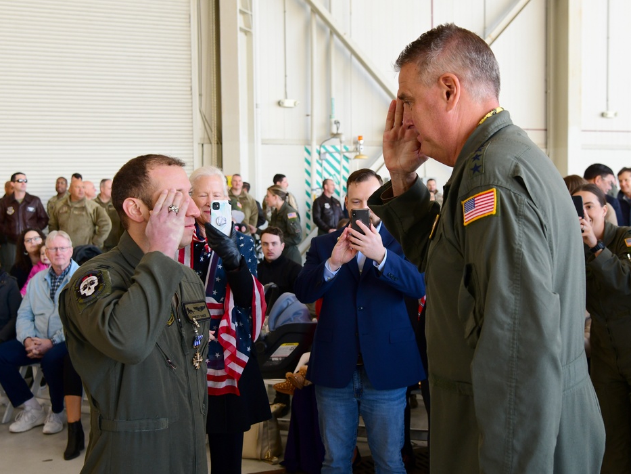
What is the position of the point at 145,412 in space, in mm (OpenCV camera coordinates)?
(-513, 528, 1798)

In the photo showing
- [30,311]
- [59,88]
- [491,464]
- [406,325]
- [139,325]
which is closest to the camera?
[491,464]

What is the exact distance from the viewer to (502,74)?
38.3 ft

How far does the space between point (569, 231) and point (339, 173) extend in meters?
10.0

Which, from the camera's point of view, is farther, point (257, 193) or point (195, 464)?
point (257, 193)

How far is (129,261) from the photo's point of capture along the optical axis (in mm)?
1961

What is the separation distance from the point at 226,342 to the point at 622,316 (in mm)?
2073

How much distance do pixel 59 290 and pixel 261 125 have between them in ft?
22.0

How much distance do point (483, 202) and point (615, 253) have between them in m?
2.26

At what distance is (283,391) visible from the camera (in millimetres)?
3759

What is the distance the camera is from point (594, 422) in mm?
1452

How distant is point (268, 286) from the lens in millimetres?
4654

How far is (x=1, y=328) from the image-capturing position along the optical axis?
17.2ft

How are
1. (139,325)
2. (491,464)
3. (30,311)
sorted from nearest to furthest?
(491,464)
(139,325)
(30,311)

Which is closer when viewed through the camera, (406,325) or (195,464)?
(195,464)

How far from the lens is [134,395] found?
70.6 inches

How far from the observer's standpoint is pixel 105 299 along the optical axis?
68.1 inches

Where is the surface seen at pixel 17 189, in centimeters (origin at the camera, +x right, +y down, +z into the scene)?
(-413, -66, 822)

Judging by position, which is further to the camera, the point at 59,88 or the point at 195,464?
the point at 59,88

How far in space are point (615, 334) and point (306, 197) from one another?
27.5 ft

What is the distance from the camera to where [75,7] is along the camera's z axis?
9956 mm

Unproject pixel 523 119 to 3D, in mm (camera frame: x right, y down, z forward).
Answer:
(4198, -2365, 12030)

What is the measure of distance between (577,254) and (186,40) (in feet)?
33.3
